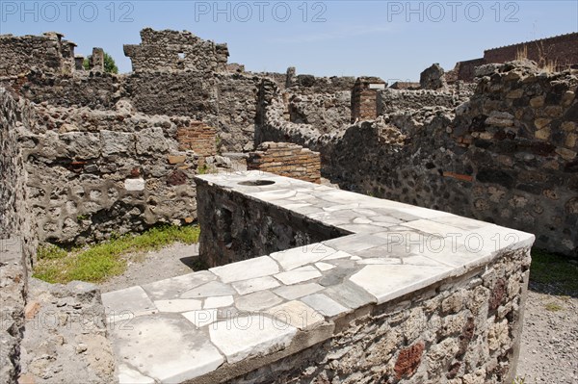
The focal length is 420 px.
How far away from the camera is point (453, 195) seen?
6594mm

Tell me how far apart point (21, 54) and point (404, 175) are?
15465 millimetres

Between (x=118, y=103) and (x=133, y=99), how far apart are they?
38.9 inches

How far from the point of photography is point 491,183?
5930 millimetres

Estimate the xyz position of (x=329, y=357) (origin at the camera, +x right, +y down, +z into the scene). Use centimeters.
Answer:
(19, 77, 197)

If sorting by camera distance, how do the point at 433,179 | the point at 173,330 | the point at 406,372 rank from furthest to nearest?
the point at 433,179 → the point at 406,372 → the point at 173,330

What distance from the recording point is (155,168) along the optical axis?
21.0 ft

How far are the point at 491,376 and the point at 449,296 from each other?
40.7 inches

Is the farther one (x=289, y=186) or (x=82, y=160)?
(x=82, y=160)

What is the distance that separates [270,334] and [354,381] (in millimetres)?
646

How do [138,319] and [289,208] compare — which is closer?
[138,319]

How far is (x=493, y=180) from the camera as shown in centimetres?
590

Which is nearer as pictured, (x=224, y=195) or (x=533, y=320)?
(x=533, y=320)

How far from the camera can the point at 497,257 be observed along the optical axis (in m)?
2.75

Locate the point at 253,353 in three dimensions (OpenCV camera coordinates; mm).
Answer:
(-138, 636, 1655)

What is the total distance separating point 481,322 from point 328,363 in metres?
1.36

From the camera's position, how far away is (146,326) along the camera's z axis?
5.98ft

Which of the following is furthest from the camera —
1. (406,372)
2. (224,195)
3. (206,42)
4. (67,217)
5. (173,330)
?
(206,42)

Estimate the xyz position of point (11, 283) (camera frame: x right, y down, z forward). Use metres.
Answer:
(-1.06, 0.35, 1.61)

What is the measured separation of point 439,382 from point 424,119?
18.3 ft

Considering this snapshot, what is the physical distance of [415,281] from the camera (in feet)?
7.32

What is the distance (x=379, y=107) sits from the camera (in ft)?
50.5

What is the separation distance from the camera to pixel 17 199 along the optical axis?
477 cm
